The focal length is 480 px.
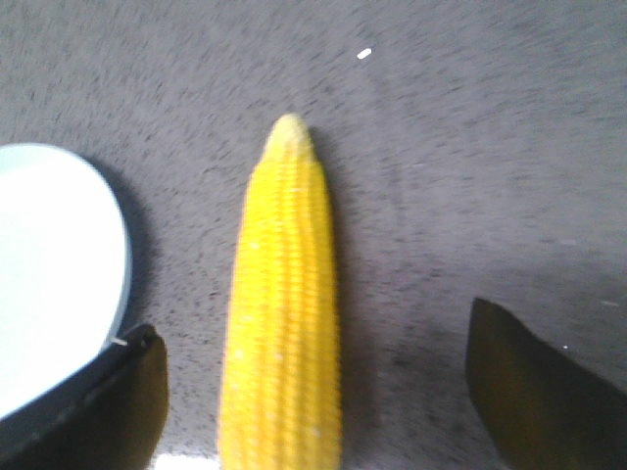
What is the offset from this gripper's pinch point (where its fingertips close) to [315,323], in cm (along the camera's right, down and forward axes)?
(-0.1, 1.1, 9.1)

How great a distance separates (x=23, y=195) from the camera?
12.43 inches

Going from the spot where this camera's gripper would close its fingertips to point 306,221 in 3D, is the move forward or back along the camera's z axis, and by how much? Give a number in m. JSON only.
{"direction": "forward", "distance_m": 0.110}

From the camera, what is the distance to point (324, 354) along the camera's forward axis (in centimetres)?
20.6

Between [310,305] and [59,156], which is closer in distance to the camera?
[310,305]

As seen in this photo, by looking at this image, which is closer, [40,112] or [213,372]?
[213,372]

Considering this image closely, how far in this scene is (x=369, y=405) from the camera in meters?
0.23

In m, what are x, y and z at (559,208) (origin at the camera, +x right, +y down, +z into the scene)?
(0.124, -0.008, 0.242)

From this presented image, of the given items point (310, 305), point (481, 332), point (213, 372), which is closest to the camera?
point (481, 332)

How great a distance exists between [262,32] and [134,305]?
0.20 metres

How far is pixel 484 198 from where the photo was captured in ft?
0.83

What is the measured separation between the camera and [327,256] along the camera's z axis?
9.00 inches

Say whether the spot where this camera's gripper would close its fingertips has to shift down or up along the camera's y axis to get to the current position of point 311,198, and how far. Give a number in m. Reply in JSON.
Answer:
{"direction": "up", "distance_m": 0.044}

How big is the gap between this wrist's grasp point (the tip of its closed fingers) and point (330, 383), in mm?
95

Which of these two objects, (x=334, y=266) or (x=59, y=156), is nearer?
(x=334, y=266)

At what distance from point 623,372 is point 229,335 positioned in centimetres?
17.1

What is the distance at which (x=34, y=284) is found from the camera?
0.29 metres

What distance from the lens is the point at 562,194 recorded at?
0.800 ft

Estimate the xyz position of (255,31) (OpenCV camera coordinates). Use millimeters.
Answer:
(-38, -132, 333)

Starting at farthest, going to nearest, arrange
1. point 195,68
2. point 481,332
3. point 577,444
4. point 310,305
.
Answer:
point 195,68, point 310,305, point 481,332, point 577,444

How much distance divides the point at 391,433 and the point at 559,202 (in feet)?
0.46

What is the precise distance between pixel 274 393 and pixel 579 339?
0.14 meters

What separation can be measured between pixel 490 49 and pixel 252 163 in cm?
15.6

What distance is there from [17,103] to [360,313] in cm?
29.6

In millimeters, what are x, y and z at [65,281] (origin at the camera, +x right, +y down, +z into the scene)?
(-144, 34, 285)

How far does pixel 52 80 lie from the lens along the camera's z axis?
35.7 cm

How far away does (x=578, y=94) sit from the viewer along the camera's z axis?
0.26 meters
